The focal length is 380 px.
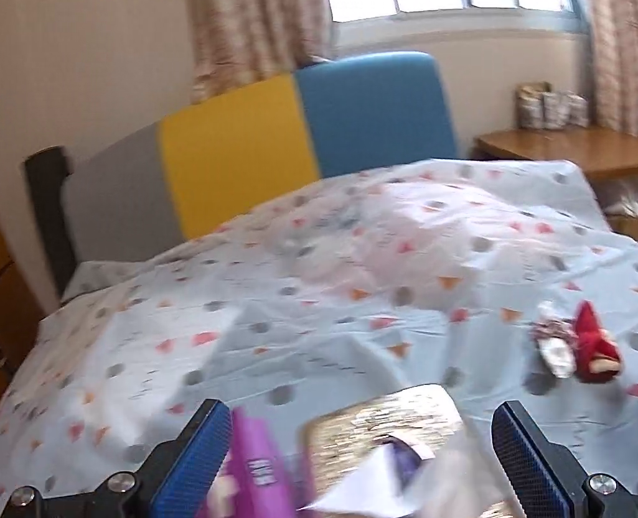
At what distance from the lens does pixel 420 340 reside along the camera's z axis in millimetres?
435

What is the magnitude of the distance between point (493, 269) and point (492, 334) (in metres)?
0.096

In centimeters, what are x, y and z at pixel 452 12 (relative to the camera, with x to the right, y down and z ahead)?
(43.4, -88.5, 108.2)

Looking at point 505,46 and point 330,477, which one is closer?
point 330,477

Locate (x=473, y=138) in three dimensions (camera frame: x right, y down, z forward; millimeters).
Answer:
(530, -434, 1221)

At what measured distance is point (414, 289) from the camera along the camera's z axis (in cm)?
53.3

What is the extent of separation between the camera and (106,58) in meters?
0.990

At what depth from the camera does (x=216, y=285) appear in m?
0.675

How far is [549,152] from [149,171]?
109.6 cm

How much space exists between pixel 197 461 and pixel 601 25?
1.574 metres

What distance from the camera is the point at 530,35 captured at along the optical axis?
3.533 feet

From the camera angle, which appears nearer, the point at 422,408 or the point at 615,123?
the point at 422,408

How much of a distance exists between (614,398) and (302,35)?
3.468ft

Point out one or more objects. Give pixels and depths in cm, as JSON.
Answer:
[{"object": "purple tissue box", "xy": [252, 510], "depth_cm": 16.4}]

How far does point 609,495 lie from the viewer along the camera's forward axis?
0.168ft

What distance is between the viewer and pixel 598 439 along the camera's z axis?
252 mm

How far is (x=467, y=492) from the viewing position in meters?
0.151

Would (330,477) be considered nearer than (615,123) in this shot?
Yes
